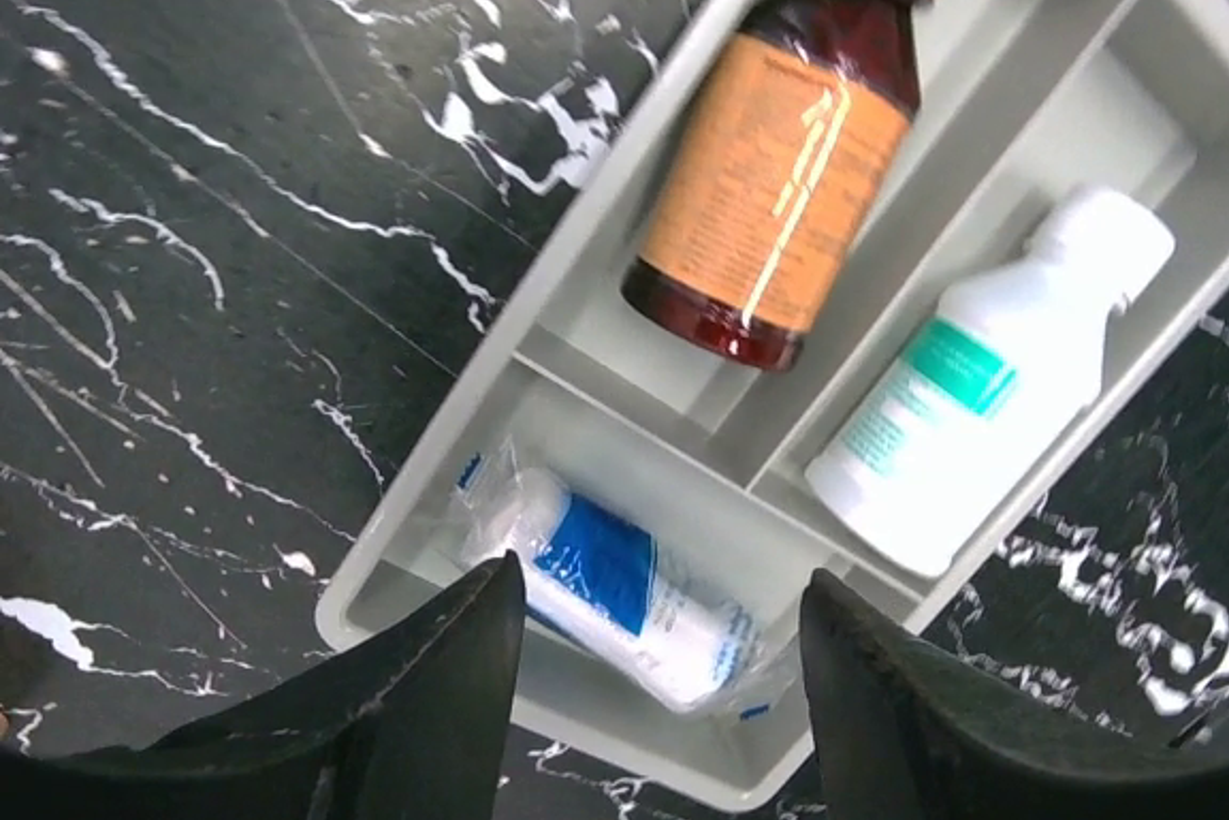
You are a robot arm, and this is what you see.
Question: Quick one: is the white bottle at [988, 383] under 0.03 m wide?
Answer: no

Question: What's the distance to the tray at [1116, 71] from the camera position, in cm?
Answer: 21.2 cm

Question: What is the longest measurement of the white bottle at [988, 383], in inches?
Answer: 3.9 in

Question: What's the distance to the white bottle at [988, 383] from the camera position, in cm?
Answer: 19.6 cm

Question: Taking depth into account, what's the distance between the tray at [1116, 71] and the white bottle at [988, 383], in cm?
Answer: 9.2 cm

